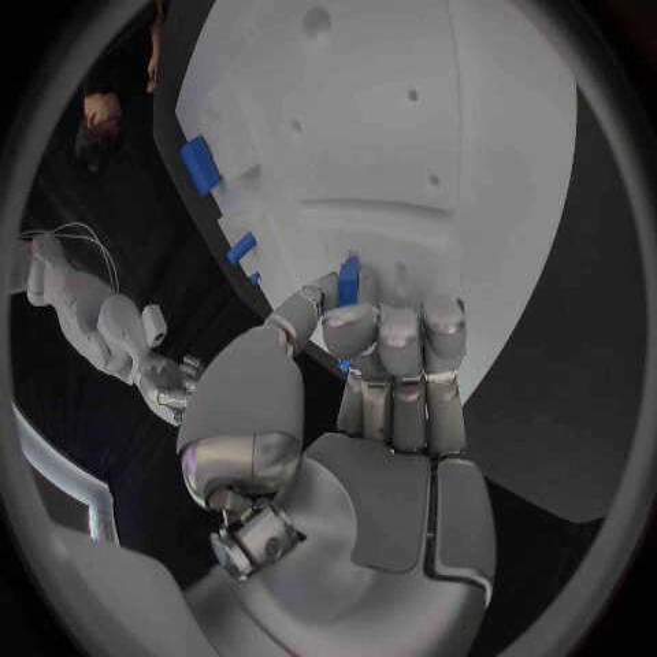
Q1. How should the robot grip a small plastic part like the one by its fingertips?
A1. Gently, with a light fingertip pinch.

Q2. Report the depth value at the surface at x=270, y=273.
A2. Looks like 238 millimeters.

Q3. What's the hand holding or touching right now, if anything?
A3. It seems to have a small blue piece between its thumb and fingers.

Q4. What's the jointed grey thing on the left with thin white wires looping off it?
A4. It looks like another robot arm with a hand at its end.

Q5. From this vantage point, how far off is the board seen at x=412, y=138?
A5. It's 60 millimeters away.

